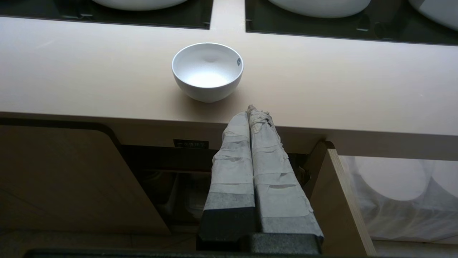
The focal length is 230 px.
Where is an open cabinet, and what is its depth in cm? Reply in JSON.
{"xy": [157, 168], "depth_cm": 82.4}
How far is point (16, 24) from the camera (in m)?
0.502
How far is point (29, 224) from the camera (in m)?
1.074
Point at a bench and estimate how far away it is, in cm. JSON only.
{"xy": [107, 71], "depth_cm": 43.6}
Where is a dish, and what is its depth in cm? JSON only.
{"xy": [207, 71], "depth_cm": 42.3}
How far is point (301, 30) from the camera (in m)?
0.566
